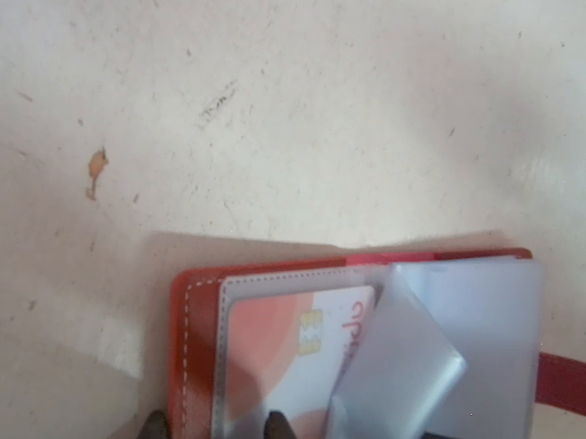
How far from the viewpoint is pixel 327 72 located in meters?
0.117

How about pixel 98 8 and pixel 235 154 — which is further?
pixel 235 154

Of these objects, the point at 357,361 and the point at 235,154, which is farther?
the point at 357,361

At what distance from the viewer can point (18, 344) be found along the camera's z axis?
72mm

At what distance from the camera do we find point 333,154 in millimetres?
120

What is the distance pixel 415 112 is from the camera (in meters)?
0.142

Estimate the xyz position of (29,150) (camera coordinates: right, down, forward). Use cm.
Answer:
(-5.4, -1.3, 7.1)

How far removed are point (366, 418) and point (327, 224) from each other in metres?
0.052

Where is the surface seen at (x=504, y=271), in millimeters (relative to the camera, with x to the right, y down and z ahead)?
(76, 18, 163)

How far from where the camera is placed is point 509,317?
0.165m

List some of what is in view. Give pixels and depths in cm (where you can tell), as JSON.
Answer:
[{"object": "pale credit card", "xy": [284, 350], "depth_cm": 10.5}, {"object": "clear sleeve", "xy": [398, 355]}]

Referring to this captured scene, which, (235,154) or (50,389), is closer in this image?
(50,389)

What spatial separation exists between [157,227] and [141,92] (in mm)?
30

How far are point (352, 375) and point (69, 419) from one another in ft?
0.253

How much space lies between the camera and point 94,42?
77 mm

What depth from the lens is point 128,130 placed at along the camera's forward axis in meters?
0.083

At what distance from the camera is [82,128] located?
77 millimetres
